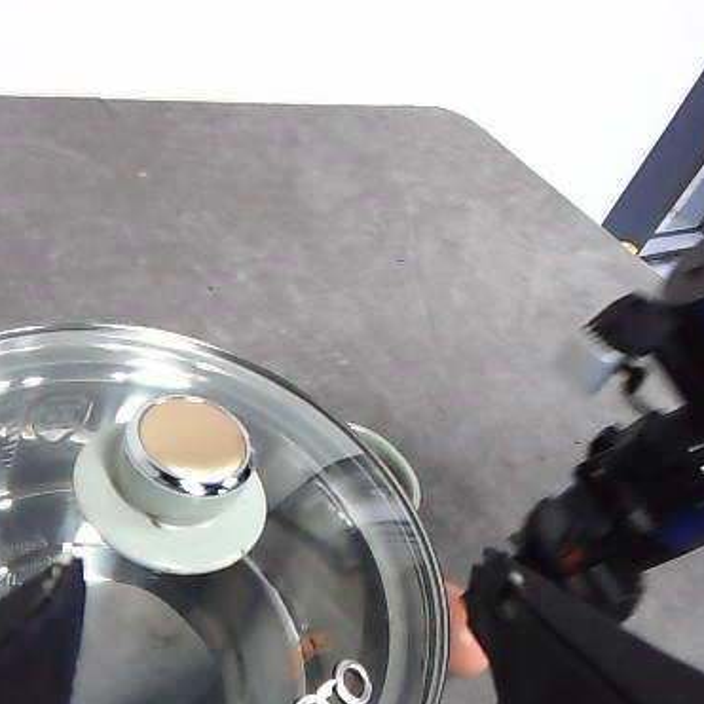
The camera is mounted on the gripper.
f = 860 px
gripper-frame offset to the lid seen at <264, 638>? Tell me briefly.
Estimate: 0.8 cm left, 17.1 cm down and 22.5 cm forward.

